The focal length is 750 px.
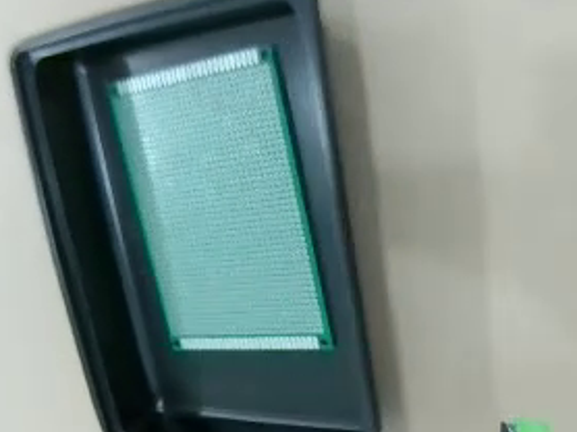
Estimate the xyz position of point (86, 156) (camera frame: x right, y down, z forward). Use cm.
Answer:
(-8.8, -2.6, 31.8)

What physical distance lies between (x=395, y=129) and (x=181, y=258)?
11.1 centimetres

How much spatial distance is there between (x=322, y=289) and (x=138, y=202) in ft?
0.297

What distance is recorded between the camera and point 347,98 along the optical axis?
26.7cm

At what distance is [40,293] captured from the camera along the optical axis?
1.213ft

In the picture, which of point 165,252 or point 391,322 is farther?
point 165,252

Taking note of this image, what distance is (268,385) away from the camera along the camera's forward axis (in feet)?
1.038

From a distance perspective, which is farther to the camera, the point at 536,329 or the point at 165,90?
the point at 165,90

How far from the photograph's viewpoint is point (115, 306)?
331 mm

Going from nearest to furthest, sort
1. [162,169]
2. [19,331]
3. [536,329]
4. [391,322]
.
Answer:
[536,329], [391,322], [162,169], [19,331]

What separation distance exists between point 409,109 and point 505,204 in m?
0.047

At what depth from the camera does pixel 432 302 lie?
0.896 feet

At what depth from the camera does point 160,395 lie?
13.67 inches

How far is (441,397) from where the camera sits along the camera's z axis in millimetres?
282

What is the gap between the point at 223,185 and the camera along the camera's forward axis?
0.299m

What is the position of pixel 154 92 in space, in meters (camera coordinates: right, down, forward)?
(-0.055, -0.051, 0.303)

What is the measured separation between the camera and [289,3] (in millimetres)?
238

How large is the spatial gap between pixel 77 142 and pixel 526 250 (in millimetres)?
189

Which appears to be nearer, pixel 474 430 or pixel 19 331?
pixel 474 430

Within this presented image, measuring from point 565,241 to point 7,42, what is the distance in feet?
0.856

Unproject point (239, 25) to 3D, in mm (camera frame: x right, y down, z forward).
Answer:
(-19, -71, 276)

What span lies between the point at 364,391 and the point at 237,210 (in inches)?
3.44

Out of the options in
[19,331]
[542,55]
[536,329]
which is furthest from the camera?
[19,331]
